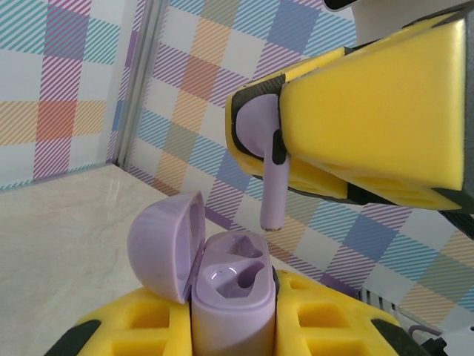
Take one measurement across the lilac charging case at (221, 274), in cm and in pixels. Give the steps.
True span ≈ 3.2 cm
Edges: (135, 274), (272, 274)
Apparent span = 272 - 135 = 137 px
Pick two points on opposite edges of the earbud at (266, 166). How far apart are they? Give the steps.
True span ≈ 3.3 cm
Edges: (254, 98), (278, 229)
Apparent span = √((278 - 254)² + (229 - 98)²) = 133 px
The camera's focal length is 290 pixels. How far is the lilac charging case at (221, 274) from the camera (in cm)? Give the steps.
Depth = focal length · true span / apparent span = 290 · 3.2 / 137 = 6.8 cm
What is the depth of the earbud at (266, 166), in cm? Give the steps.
Depth = focal length · true span / apparent span = 290 · 3.3 / 133 = 7.2 cm
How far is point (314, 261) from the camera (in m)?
0.721
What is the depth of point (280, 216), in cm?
6.7
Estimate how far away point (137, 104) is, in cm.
79.1
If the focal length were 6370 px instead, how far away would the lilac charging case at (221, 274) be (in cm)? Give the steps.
Depth = focal length · true span / apparent span = 6370 · 3.2 / 137 = 148.8 cm
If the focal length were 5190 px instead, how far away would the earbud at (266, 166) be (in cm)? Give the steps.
Depth = focal length · true span / apparent span = 5190 · 3.3 / 133 = 128.8 cm
